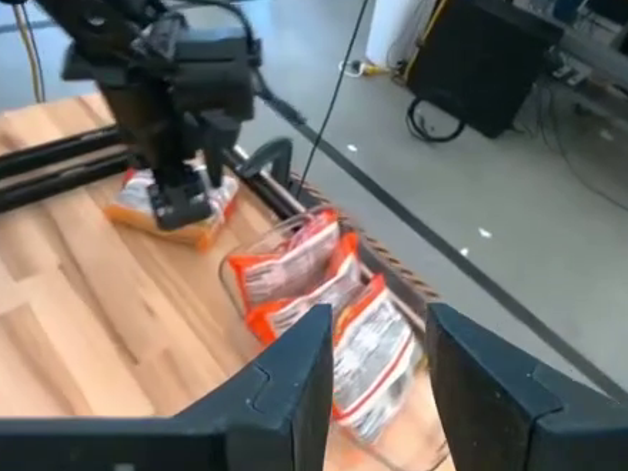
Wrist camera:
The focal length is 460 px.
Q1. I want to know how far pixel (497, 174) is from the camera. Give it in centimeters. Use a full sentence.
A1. Looking through the camera, pixel (497, 174) is about 224.7 cm away.

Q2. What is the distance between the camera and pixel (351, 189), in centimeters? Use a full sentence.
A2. The z-distance from the camera to pixel (351, 189) is 197.9 cm.

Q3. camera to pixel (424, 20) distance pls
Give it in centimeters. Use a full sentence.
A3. The range from the camera to pixel (424, 20) is 246.5 cm.

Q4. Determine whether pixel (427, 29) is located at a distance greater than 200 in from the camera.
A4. no

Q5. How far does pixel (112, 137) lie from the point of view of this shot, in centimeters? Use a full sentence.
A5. Pixel (112, 137) is at a depth of 64.7 cm.

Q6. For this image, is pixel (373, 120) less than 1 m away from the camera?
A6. no

